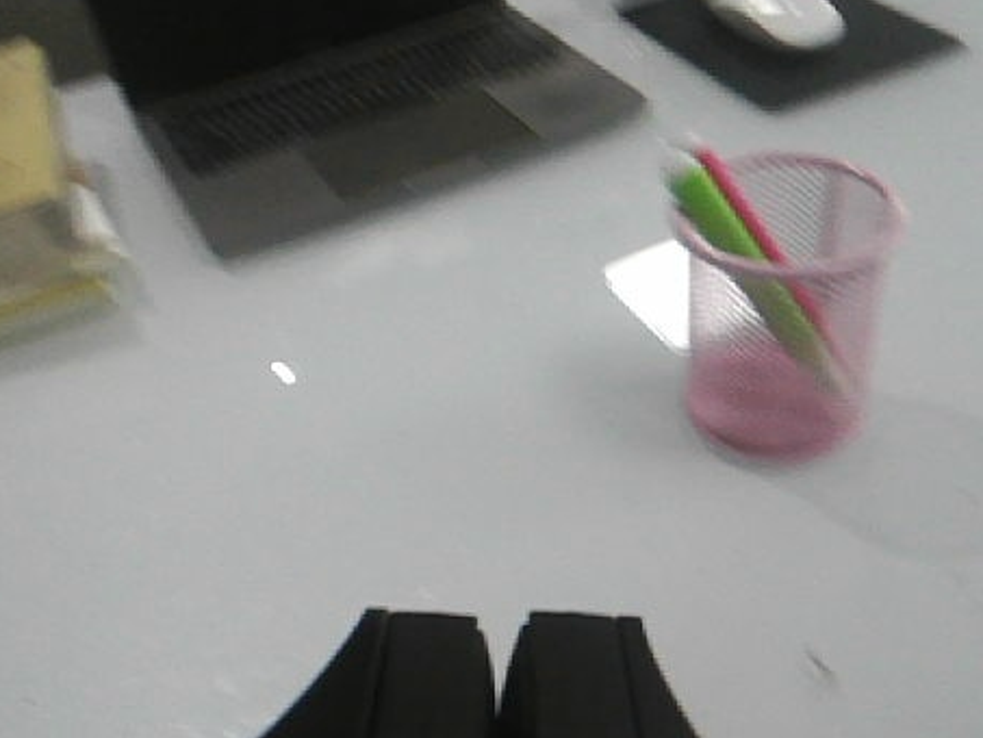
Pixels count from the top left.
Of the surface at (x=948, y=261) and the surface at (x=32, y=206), the surface at (x=948, y=261) is lower.
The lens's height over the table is 33.0cm.
